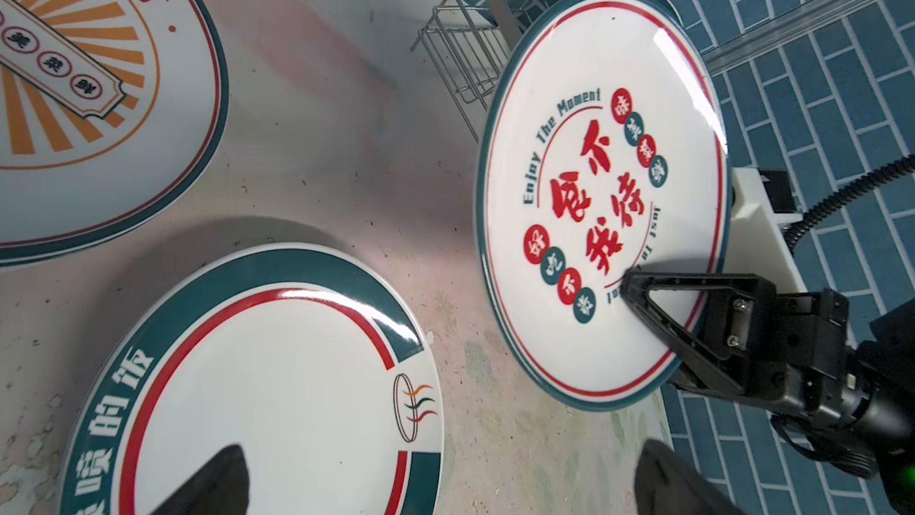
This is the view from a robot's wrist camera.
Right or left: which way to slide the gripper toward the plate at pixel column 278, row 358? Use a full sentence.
In this image, the plate at pixel column 278, row 358 sits on the gripper's left.
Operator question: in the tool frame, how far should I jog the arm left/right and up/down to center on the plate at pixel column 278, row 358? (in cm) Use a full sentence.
The alignment correction needed for the plate at pixel column 278, row 358 in the end effector's frame is 9.3 cm left and 8.7 cm down.
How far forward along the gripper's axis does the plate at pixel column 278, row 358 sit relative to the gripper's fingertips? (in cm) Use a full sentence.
For the fingertips to be even with the plate at pixel column 278, row 358, the arm must advance 12.3 cm.
